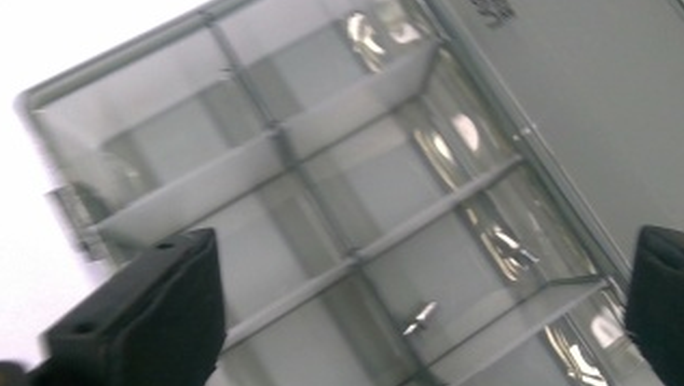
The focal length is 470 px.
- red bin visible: False.
- estimated 3D distance, point (33, 123) to point (566, 253): 19.4 centimeters.
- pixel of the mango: Not in frame.
- depth reading for the organizer box at (249, 162): 16.2 centimeters.
